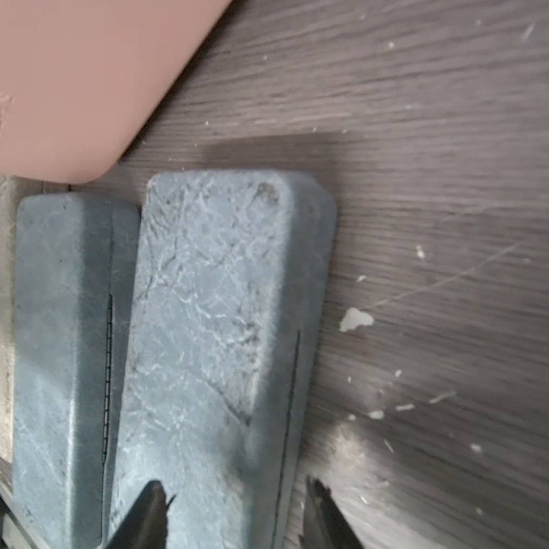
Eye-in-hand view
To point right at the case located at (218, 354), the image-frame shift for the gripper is up.
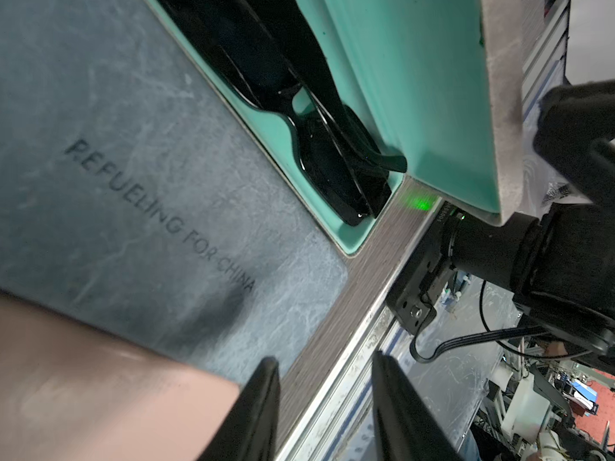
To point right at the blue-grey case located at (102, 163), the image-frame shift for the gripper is up.
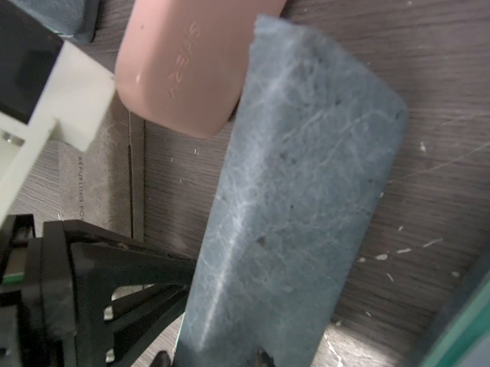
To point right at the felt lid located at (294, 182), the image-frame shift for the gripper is up.
